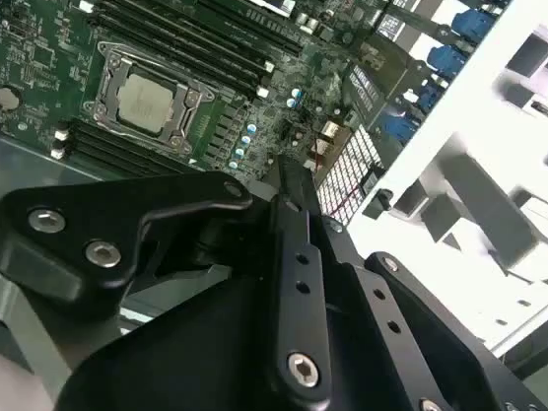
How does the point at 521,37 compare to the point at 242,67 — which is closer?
the point at 521,37

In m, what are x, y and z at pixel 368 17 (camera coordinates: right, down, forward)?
(0.073, -0.146, 0.301)

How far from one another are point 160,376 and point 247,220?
0.059m

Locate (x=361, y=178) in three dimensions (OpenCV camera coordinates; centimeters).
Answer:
(5.4, -1.7, 24.6)

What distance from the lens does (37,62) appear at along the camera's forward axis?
32.0 cm

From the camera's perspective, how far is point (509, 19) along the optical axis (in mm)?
163

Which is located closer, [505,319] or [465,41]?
[465,41]

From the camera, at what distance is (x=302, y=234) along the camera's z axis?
0.356 ft

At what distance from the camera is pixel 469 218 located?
1.244 feet

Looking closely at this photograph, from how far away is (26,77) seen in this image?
32.7 cm

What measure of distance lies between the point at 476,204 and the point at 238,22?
9.78 inches

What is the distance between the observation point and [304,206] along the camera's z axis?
13.0 cm

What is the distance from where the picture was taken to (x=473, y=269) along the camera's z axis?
1.525ft

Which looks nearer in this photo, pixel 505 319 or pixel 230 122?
pixel 230 122

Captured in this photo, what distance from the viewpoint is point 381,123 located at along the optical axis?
233mm

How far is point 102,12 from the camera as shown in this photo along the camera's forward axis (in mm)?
296

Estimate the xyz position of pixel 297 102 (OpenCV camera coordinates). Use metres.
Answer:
(0.020, -0.089, 0.336)

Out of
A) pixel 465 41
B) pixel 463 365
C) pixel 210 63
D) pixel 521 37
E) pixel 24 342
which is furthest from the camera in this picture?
pixel 210 63

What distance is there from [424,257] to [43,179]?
40.4cm

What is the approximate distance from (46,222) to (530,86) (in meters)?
0.390

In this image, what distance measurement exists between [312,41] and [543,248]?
0.732 feet

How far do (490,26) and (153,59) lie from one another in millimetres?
247

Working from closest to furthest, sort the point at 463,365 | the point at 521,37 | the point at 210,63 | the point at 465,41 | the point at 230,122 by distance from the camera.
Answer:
the point at 463,365 → the point at 521,37 → the point at 465,41 → the point at 210,63 → the point at 230,122
